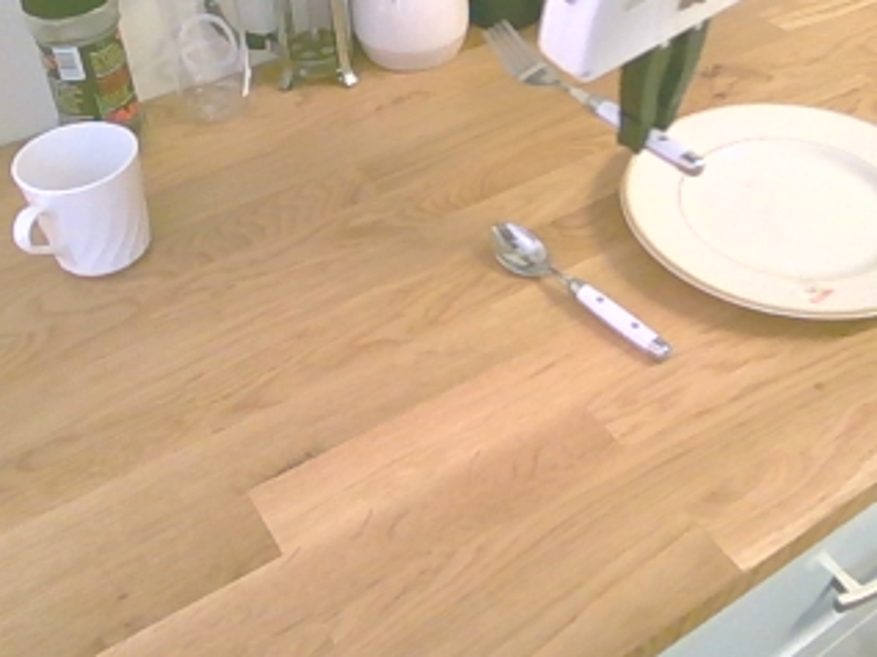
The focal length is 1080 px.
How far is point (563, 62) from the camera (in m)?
0.587
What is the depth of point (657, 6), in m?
0.600
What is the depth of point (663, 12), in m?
0.607
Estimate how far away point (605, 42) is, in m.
0.584
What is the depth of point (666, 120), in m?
0.701
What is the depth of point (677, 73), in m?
0.675
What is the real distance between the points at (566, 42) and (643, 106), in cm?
11.8
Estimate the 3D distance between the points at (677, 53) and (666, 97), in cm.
3.5
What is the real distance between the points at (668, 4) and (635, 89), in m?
0.083
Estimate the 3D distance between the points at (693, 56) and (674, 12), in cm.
6.8
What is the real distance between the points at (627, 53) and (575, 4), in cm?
5.6
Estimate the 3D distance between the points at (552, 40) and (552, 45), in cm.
0.3
